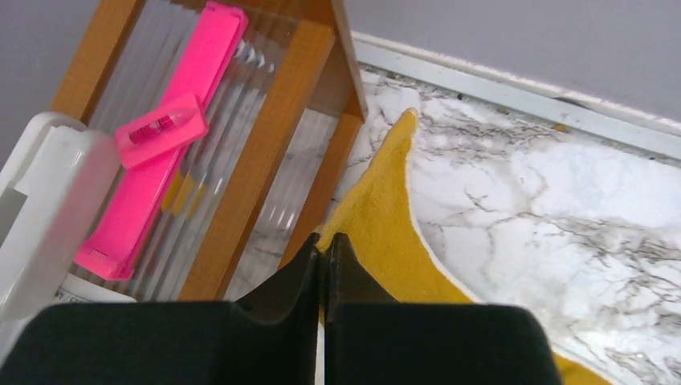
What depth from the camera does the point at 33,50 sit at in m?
0.424

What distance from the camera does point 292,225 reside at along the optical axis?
0.331m

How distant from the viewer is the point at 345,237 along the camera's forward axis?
5.34 inches

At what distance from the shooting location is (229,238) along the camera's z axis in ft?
0.570

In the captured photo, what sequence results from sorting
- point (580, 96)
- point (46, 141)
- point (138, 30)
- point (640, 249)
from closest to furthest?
point (46, 141) < point (138, 30) < point (640, 249) < point (580, 96)

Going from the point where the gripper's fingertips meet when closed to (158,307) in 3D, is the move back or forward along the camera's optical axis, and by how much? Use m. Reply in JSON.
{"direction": "back", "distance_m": 0.116}

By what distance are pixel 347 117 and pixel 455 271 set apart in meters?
0.168

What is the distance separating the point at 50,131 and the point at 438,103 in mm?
290

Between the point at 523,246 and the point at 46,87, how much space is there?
0.554 m

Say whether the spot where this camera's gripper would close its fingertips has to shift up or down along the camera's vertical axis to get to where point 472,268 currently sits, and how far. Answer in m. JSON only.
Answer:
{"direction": "down", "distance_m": 0.044}

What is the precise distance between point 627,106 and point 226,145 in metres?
0.333

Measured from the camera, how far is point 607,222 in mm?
291

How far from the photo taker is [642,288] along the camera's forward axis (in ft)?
0.919

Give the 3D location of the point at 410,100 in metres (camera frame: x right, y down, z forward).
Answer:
(0.064, -0.093, 0.334)

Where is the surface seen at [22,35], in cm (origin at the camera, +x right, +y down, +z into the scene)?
(-40.0, -20.1, 43.0)

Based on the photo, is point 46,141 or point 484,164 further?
point 484,164

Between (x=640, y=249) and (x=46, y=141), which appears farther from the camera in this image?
(x=640, y=249)

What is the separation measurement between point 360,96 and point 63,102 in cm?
18.8

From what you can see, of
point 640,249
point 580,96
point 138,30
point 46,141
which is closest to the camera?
point 46,141

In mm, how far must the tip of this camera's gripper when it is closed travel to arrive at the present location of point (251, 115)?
94

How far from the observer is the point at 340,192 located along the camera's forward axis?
332 mm

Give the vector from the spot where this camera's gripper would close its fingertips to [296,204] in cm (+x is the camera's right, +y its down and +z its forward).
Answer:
(-3.8, -1.1, 18.4)

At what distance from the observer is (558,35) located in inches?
12.64

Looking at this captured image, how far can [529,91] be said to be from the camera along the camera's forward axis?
31.7 cm

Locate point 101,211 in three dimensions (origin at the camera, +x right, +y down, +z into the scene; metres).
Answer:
(-0.129, 0.008, 0.184)

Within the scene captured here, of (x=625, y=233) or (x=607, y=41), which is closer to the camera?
(x=625, y=233)

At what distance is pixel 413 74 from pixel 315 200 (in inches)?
6.17
